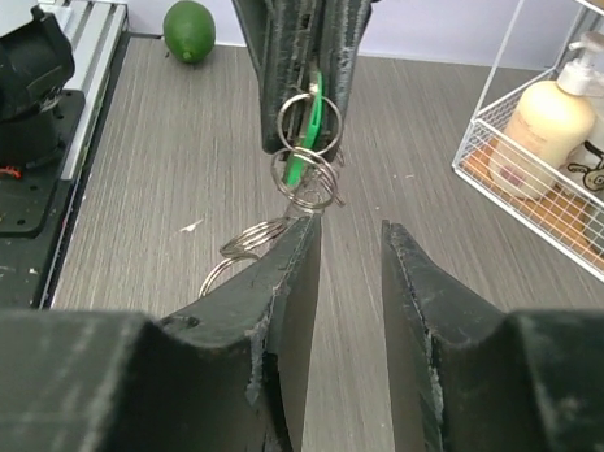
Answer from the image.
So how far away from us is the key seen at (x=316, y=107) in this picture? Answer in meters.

Approximately 0.144m.

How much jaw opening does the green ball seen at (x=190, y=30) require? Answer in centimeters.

It's about 6.2cm across.

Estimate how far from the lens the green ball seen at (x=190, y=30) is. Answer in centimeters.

Looks like 61.8cm.

